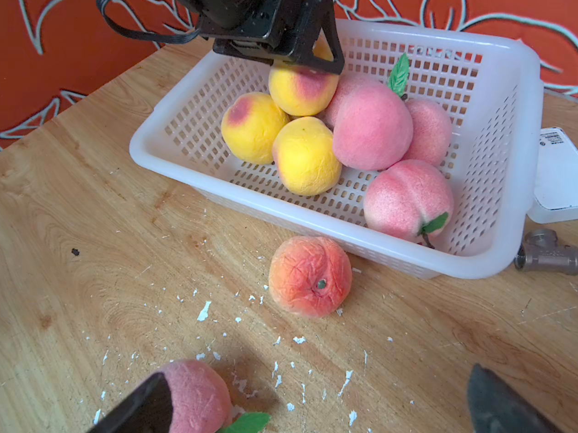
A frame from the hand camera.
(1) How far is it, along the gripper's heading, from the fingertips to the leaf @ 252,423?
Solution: 7.7 centimetres
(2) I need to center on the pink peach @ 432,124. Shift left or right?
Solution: Right
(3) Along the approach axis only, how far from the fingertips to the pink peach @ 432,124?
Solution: 25.6 centimetres
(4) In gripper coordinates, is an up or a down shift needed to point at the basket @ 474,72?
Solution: Up
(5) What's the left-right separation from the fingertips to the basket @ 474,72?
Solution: 17.0 centimetres to the right
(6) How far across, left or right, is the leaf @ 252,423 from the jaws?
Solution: 5.2 centimetres to the left
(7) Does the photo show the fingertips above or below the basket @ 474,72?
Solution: Below
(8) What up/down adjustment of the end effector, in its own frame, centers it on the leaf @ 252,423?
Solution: 14.6 centimetres down
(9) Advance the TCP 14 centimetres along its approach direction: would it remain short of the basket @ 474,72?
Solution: Yep
